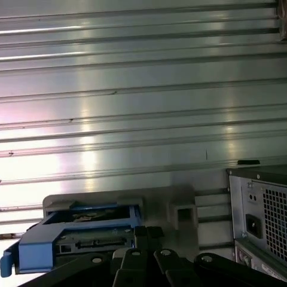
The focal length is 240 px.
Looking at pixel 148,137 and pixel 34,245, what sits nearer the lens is pixel 34,245.
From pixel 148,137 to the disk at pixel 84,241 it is 19 cm.
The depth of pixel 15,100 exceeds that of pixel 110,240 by 15 cm.
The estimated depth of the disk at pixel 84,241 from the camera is 19 cm.
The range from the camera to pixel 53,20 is 35 cm.
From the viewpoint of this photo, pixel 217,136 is 36 cm away.
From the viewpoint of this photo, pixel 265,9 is 38 cm away.
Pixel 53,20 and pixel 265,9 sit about 33 cm from each other.
